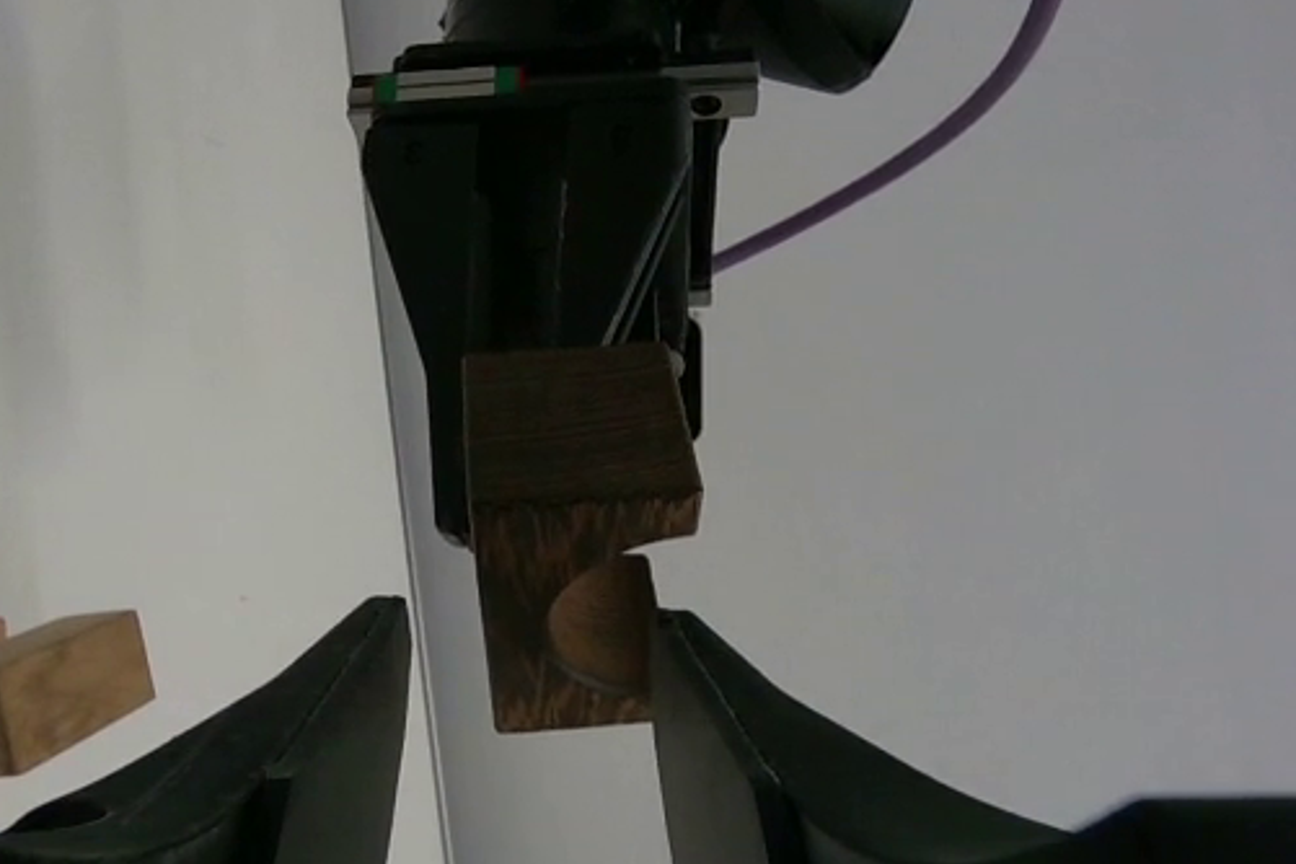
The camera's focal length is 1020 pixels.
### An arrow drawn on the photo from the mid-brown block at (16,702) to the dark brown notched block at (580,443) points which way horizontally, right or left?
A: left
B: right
B

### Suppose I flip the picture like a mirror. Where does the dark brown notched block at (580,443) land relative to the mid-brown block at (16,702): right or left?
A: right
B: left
B

